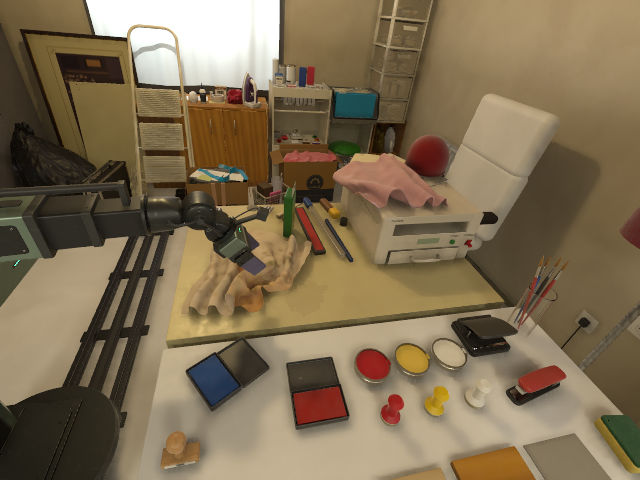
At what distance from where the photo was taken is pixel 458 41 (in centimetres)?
233.6

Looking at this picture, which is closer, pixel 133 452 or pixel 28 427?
pixel 28 427

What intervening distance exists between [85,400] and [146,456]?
2.500ft

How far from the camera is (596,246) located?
149.1cm

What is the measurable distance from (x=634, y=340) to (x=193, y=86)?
3.371m

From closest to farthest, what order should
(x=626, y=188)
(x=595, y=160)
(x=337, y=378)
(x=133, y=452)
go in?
1. (x=337, y=378)
2. (x=133, y=452)
3. (x=626, y=188)
4. (x=595, y=160)

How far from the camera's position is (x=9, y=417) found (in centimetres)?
98.8

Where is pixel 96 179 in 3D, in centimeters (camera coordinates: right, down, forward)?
(-159.4, -43.1, 226.4)

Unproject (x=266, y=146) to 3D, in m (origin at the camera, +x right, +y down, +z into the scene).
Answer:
(-0.476, -0.831, 2.823)

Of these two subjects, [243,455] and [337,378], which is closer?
[243,455]

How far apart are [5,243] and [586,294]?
211.0 centimetres

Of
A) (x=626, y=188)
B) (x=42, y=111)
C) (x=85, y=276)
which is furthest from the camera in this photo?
(x=42, y=111)

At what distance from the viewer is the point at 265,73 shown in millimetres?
2793

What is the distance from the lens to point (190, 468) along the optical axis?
1.814 feet

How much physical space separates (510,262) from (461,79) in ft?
4.493

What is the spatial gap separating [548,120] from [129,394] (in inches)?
85.33

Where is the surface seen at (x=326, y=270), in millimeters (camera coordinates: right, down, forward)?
(21, 97, 1013)

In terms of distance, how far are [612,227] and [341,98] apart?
2091mm

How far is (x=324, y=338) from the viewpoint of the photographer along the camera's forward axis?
2.624ft

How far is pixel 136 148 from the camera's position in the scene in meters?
2.428

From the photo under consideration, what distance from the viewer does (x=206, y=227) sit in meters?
0.673

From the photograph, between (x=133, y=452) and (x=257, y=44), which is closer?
(x=133, y=452)

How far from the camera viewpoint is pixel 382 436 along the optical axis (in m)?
0.624
